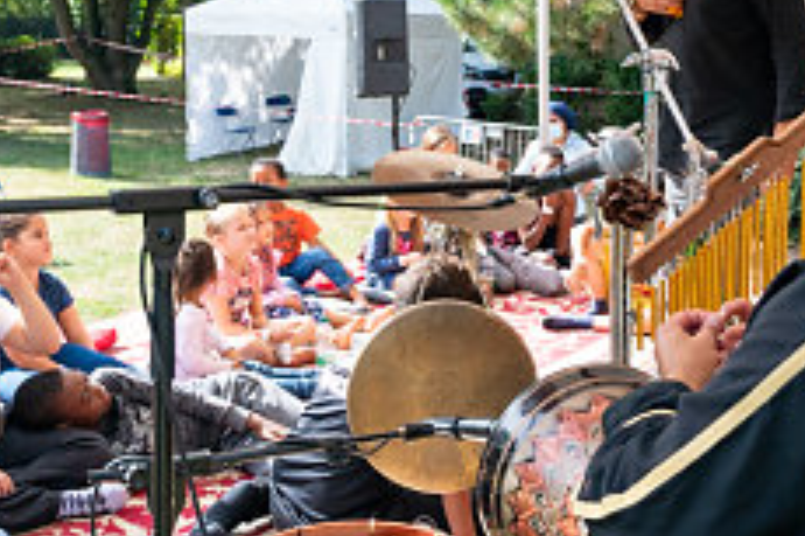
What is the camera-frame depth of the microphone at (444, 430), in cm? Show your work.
Edges: (401, 426), (494, 430)
True span across the view ≈ 16.0 cm
Span in pixels = √((494 - 401)² + (430 - 426)²) = 93 px
Focal length ≈ 1410 px
Depth = focal length × true span / span in pixels = 1410 × 16.0 / 93 = 242.6 cm
